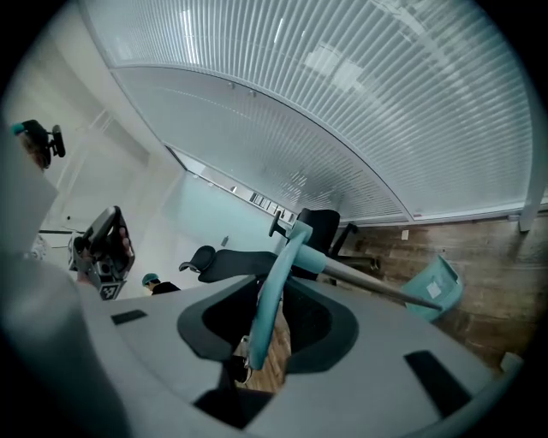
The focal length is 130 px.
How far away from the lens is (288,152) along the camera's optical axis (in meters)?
0.672

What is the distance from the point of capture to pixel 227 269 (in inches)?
25.96

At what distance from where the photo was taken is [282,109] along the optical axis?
1.443ft

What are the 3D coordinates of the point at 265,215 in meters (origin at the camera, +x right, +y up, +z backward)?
(-0.191, -0.025, -2.308)

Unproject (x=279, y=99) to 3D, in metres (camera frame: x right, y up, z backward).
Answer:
(0.015, 0.440, -0.402)

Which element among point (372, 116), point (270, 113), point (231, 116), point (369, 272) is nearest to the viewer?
point (372, 116)

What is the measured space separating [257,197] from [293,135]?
1867mm

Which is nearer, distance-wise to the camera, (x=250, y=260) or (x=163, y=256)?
(x=250, y=260)

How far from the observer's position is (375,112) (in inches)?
11.02

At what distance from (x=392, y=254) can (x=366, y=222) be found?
0.330 meters

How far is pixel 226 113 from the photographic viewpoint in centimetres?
56.3

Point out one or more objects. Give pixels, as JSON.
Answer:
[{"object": "metal rod", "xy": [368, 284]}, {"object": "pan", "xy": [432, 292]}]

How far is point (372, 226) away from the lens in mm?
820

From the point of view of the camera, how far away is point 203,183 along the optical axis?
83.53 inches

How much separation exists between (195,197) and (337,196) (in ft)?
7.229

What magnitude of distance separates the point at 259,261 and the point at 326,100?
2.865 feet

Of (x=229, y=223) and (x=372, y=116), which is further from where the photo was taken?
(x=229, y=223)

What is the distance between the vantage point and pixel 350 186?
2.180 feet
